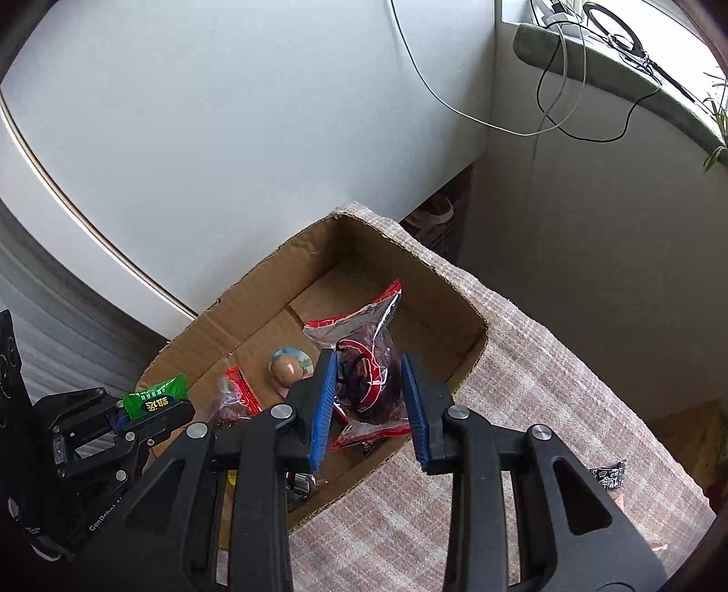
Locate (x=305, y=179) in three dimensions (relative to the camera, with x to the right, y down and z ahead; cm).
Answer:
(-6.4, -11.8, 27.9)

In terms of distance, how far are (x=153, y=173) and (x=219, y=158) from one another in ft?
0.196

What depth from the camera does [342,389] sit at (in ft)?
0.383

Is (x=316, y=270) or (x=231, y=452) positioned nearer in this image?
(x=231, y=452)

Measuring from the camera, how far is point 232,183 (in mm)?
222

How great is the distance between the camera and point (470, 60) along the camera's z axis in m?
0.313

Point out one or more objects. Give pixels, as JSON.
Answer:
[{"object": "red-edged clear pack", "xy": [237, 401]}]

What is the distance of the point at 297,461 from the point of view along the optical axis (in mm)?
65

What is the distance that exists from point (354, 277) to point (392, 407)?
171 millimetres

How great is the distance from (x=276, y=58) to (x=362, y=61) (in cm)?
10.0

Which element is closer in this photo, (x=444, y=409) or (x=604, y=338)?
(x=444, y=409)

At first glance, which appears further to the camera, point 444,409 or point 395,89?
point 395,89

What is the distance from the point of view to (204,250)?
0.784 ft

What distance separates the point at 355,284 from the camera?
0.269m

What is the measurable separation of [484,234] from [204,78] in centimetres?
71.2

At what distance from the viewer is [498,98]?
40.4 centimetres

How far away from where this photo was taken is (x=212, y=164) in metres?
0.196

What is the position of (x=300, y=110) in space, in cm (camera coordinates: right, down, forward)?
(-6.1, -16.9, 22.2)
